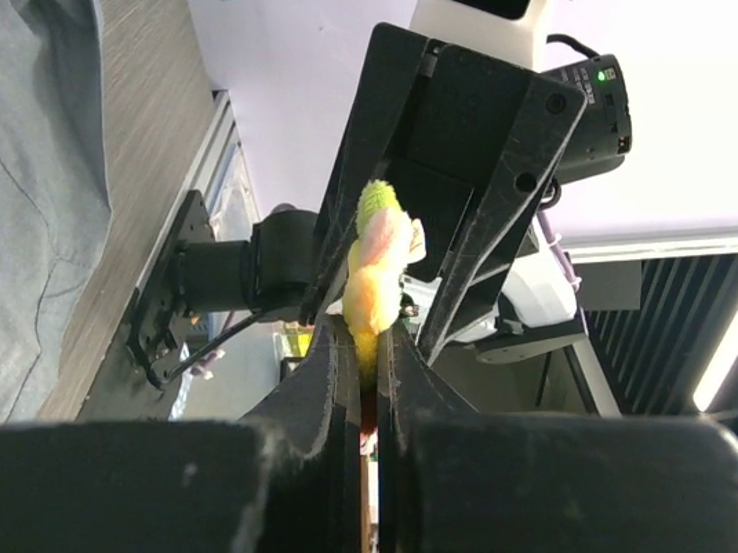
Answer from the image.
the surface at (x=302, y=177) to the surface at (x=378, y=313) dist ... 67.2 centimeters
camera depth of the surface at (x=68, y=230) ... 31.1 centimeters
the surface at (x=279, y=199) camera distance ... 80.0 centimeters
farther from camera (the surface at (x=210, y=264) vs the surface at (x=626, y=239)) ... the surface at (x=626, y=239)
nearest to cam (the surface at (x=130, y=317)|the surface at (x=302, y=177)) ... the surface at (x=130, y=317)
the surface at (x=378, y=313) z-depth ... 12.5 centimeters
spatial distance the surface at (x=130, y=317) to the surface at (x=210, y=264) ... 8.3 centimeters
